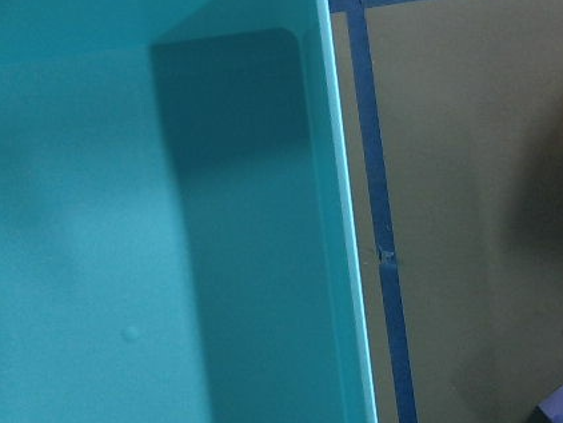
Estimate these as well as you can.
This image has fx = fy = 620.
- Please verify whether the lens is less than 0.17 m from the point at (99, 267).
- no
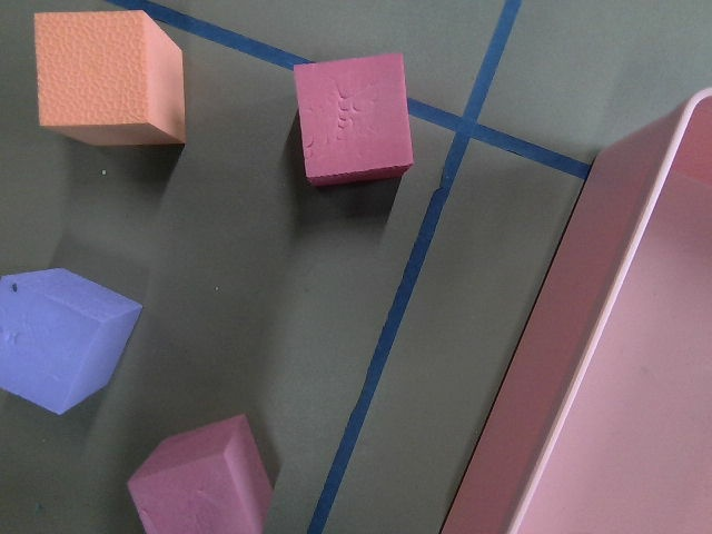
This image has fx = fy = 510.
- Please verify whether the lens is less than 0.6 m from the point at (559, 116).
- yes
